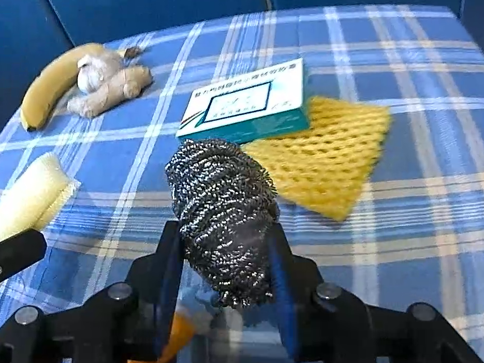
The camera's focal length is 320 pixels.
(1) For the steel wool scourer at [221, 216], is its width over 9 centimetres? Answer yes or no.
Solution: no
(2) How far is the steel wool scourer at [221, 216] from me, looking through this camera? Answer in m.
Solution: Maybe 0.112 metres.
